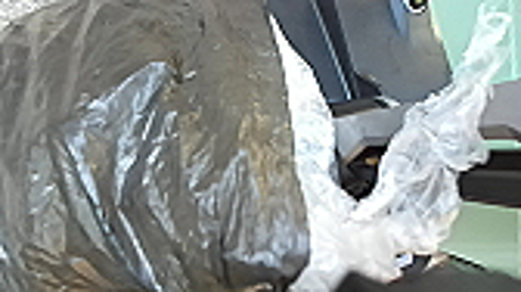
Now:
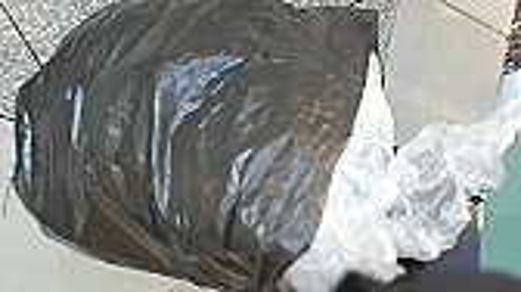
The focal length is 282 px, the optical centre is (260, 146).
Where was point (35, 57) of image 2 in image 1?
out of view
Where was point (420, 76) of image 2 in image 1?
out of view
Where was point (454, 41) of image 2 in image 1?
out of view
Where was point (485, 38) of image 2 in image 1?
out of view
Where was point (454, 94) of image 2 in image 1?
out of view
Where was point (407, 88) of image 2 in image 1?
out of view
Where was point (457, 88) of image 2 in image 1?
out of view
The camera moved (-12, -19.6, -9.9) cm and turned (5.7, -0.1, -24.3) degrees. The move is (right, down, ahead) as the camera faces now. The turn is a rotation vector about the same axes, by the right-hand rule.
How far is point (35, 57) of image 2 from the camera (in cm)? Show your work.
In image 1: out of view, so can't triangulate
Depth by eye ~ 64.9 cm
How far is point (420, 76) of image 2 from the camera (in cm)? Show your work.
In image 1: out of view, so can't triangulate
Depth by eye ~ 106.3 cm
